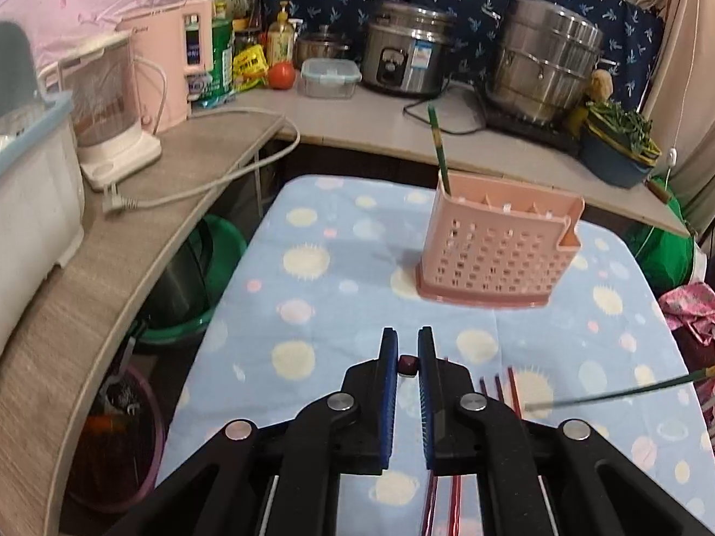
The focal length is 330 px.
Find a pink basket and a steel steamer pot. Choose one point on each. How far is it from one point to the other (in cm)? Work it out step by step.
Pink basket: at (501, 241), depth ≈ 35.2 cm
Steel steamer pot: at (546, 57), depth ≈ 65.0 cm
Offset across the image ≈ 50.4 cm
Depth offset = 65.0 - 35.2 = 29.8 cm
Distance = √(offset across the image² + depth offset²) = √(50.4² + 29.8²) = 58.6 cm
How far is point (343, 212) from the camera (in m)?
0.509
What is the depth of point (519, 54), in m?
0.670
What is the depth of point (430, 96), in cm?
87.0
